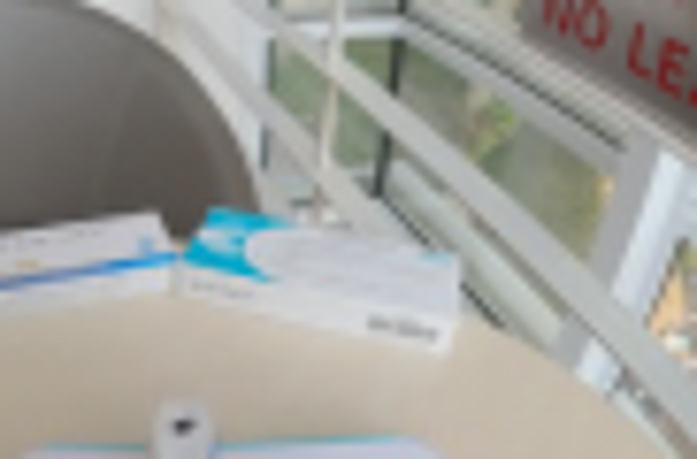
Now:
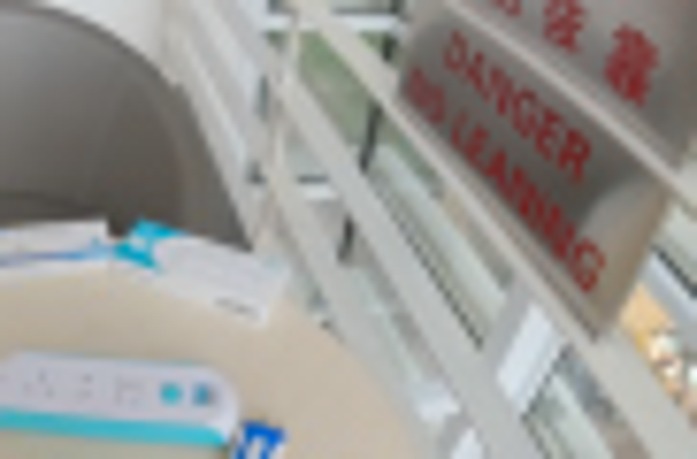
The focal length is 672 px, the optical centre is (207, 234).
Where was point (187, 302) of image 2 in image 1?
[313, 326]
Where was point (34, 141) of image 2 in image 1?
[26, 154]
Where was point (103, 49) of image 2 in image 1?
[105, 34]
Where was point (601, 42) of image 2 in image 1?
out of view
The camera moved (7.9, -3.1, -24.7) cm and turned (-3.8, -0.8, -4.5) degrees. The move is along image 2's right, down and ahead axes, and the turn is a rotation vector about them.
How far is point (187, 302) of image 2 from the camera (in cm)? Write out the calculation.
Same point in image 1: (313, 326)
Lens distortion: small
Corrected for the turn = (313, 326) rotated by (3.8, 0.8, 4.5) degrees = (316, 289)
Disparity in x = 316 - 187 = 129 px
Pixels from centre = 316 - 207 = 109 px
Depth = (focal length · move right - pixels from centre · move ahead) / disparity = (672 · 7.9 - 109 · (-24.7)) / 129 = (5308.8 - (-2692.3)) / 129 = 8001.1 / 129 = 62.0 cm
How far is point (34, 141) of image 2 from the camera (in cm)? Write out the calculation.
Same point in image 1: (26, 154)
Lens distortion: small
Corrected for the turn = (26, 154) rotated by (3.8, 0.8, 4.5) degrees = (43, 95)
Disparity in y = 95 - 141 = -46 px
Pixels from centre = 95 - 234 = -139 px
Depth = (focal length · move down - pixels from centre · move ahead) / disparity = (672 · (-3.1) - (-139) · (-24.7)) / (-46) = (-2083.2 - 3433.3) / (-46) = -5516.5 / (-46) = 119.9 cm
